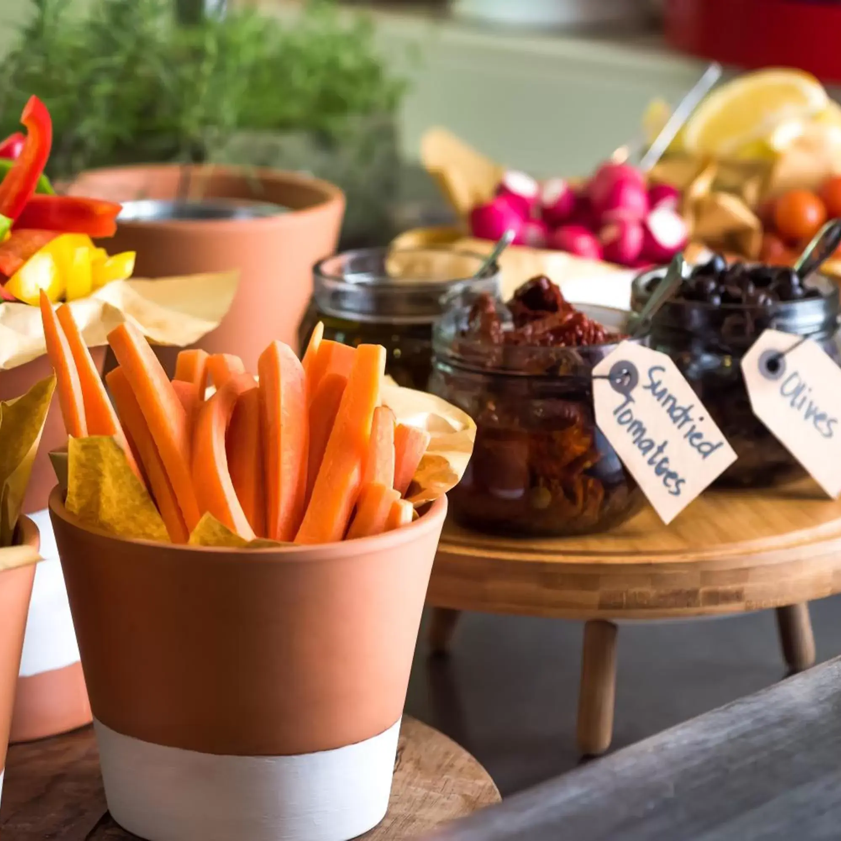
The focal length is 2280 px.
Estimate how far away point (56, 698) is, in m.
0.848
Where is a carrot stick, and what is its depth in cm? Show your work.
Position in the image: (158, 412)
Opposite edges: (125, 321), (198, 519)
Apparent size = √((198 - 125)² + (519 - 321)²) = 211 px
Actual size ≈ 7.0 cm
Distance from the camera = focal length · actual size / apparent size = 2280 · 7.0 / 211 = 75.6 cm
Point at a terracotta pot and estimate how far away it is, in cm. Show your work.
Position in the image: (49, 600)
Opposite edges: (38, 358), (49, 733)
Apparent size = √((49 - 38)² + (733 - 358)²) = 375 px
Actual size ≈ 13.8 cm
Distance from the camera = focal length · actual size / apparent size = 2280 · 13.8 / 375 = 83.9 cm
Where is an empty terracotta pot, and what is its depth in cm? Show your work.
Position in the image: (231, 242)
Opposite edges: (82, 174), (309, 277)
Apparent size = √((309 - 82)² + (277 - 174)²) = 249 px
Actual size ≈ 11.5 cm
Distance from the camera = focal length · actual size / apparent size = 2280 · 11.5 / 249 = 105.3 cm
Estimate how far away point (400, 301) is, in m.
1.011
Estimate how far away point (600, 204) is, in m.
1.327
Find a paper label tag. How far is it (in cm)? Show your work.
Position in the image: (658, 427)
Opposite edges: (614, 350), (697, 496)
Apparent size = √((697 - 614)² + (496 - 350)²) = 168 px
Actual size ≈ 6.7 cm
Distance from the camera = focal length · actual size / apparent size = 2280 · 6.7 / 168 = 90.9 cm
